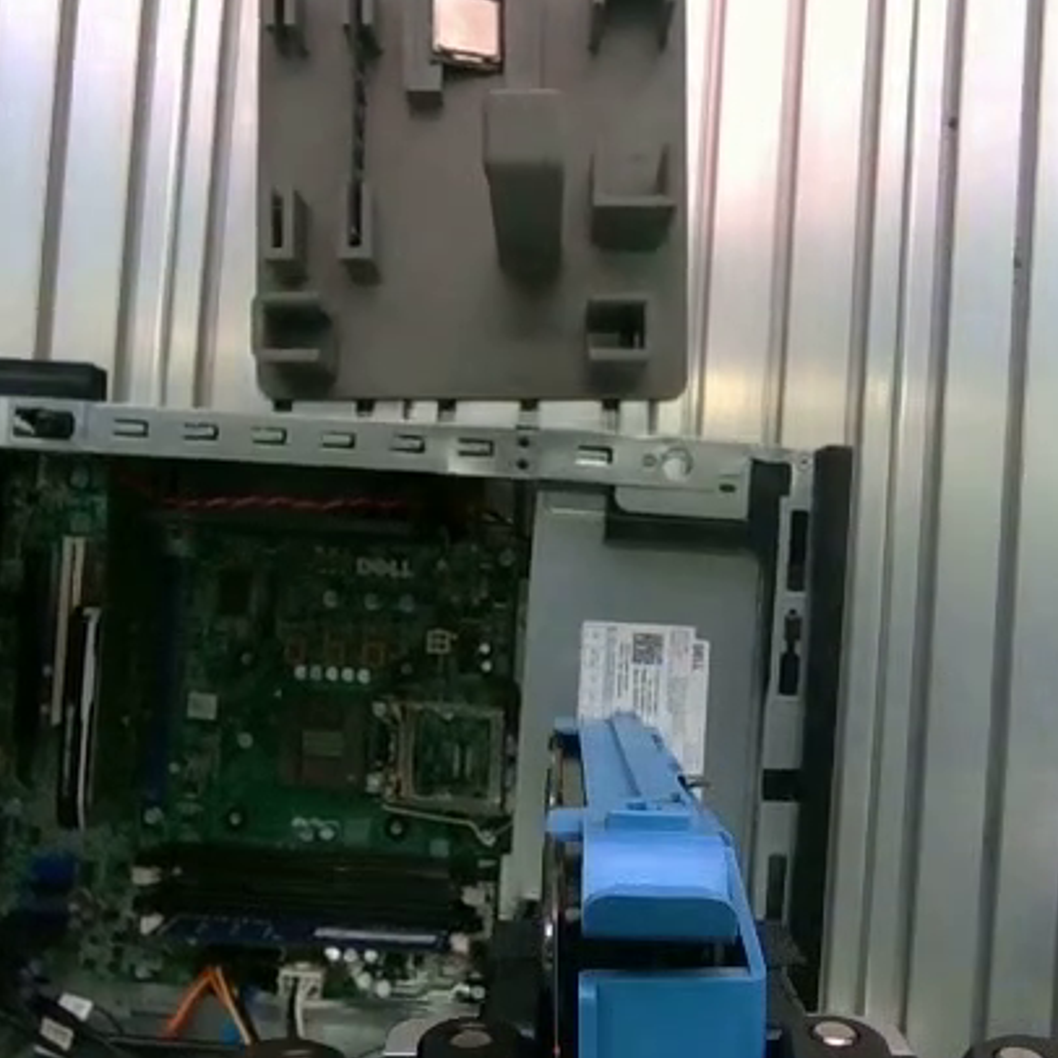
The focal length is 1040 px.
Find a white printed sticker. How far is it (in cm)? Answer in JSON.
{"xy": [644, 671], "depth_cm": 34.4}
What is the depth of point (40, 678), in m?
0.476
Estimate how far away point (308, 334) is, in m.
0.477
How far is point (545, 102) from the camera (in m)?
0.361
